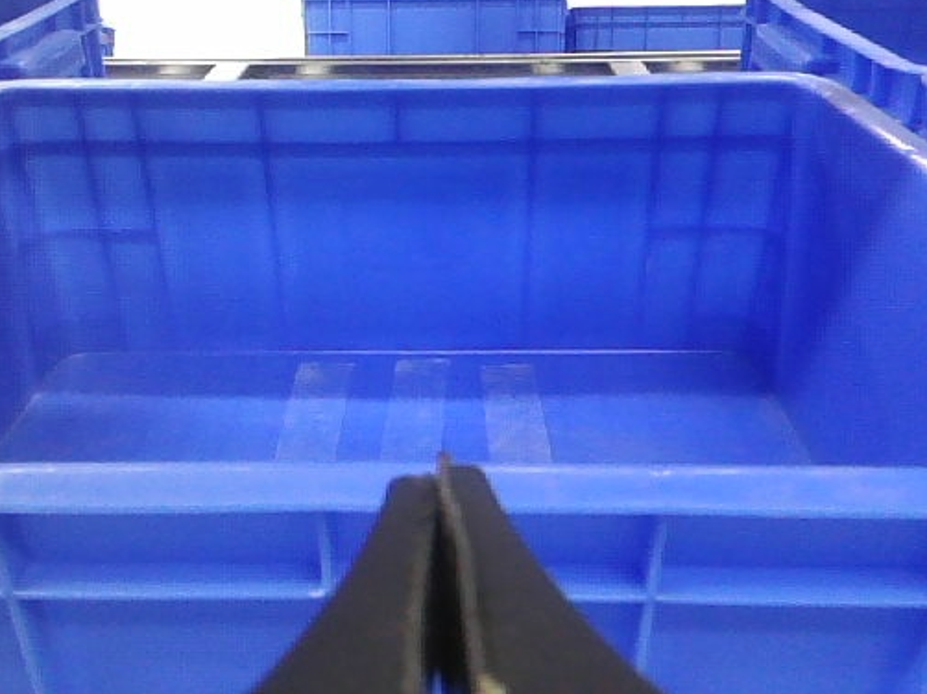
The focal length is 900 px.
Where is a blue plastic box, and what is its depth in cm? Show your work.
Position in the image: (355, 17)
Edge pixels: (305, 18), (566, 15)
Size in pixels = √((566 − 305)² + (18 − 15)²) = 261 px
True size ≈ 36.9 cm
Distance = focal length × true size / size in pixels = 900 × 36.9 / 261 = 127.2 cm
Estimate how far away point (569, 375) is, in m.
0.481
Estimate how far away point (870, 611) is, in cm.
19.3
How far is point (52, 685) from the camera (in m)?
0.209
